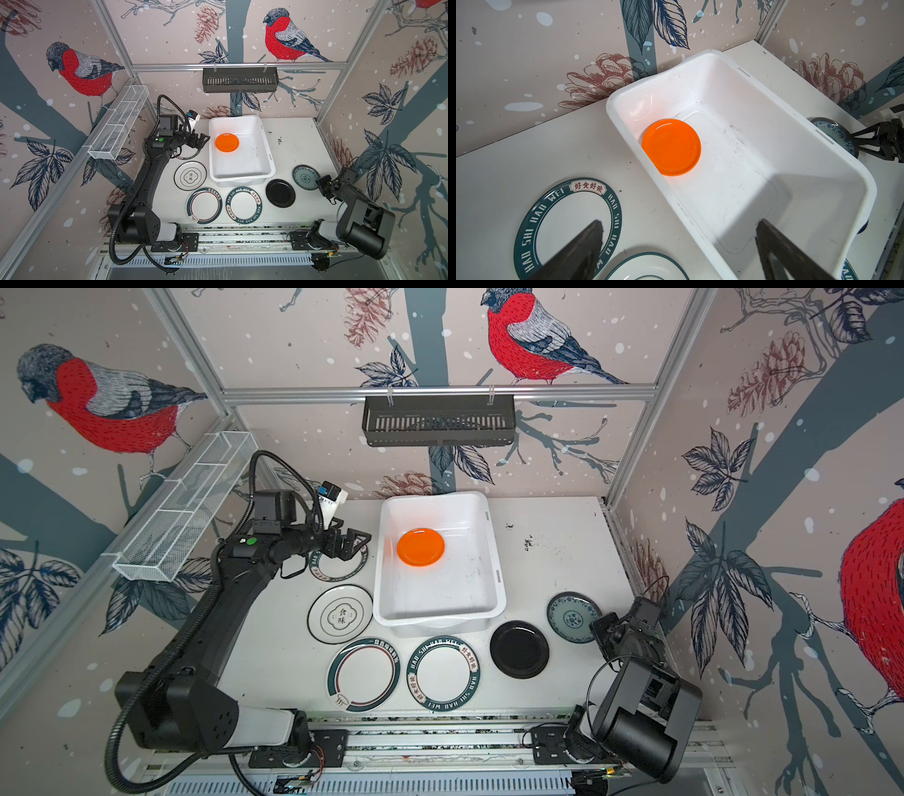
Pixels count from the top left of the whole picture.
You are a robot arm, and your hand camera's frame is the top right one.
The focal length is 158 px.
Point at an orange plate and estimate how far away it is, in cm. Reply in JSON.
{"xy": [671, 146], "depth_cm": 41.1}
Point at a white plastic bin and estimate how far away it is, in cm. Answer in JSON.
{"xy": [735, 182], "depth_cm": 39.5}
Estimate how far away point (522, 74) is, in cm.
33.2
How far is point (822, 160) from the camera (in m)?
0.32
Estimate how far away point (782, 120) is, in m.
0.35
